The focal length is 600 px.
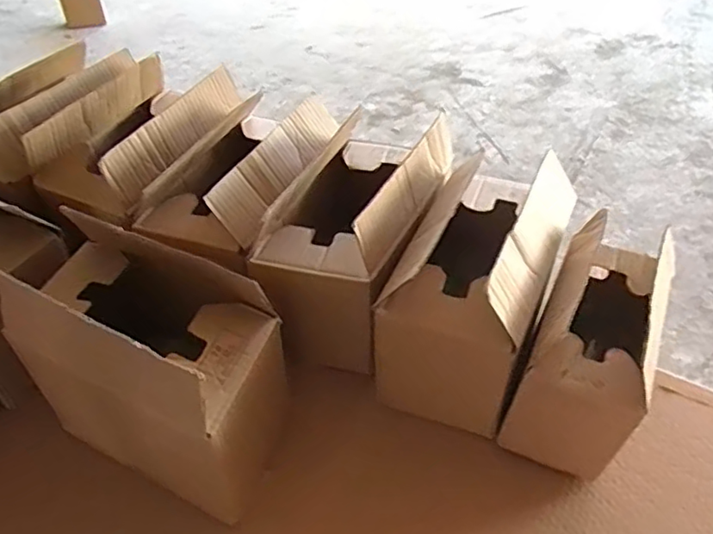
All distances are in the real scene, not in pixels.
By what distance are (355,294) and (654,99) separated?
7.910ft

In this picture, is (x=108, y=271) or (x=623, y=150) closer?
(x=108, y=271)

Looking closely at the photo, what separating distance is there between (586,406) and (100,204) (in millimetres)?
558

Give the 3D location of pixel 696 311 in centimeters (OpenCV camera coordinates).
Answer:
(99.0, 12.9, 175.0)

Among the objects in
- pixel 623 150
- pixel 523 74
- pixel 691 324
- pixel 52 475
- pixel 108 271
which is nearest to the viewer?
pixel 108 271

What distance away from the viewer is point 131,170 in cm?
66.0

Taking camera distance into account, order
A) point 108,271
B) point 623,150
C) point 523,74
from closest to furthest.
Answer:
point 108,271 < point 623,150 < point 523,74

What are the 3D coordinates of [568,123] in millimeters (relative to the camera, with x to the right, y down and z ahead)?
(853, -576, 2413)

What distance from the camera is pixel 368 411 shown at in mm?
652

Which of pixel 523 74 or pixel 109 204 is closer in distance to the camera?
pixel 109 204

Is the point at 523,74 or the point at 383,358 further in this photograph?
the point at 523,74

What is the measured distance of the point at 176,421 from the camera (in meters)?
0.465

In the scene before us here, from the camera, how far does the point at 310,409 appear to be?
648 mm

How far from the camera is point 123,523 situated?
0.612m

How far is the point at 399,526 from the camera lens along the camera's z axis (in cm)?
57.3

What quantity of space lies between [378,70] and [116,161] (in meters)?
2.167

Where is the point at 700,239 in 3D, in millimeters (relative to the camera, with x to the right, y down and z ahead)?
(1119, -88, 1953)

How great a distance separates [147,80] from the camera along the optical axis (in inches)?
29.77

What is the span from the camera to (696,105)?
2.540 meters

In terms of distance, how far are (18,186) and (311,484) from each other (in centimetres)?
46.7

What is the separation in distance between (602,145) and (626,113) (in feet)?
0.930

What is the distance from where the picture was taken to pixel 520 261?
53.6cm

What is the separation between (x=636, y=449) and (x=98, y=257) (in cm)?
57.0
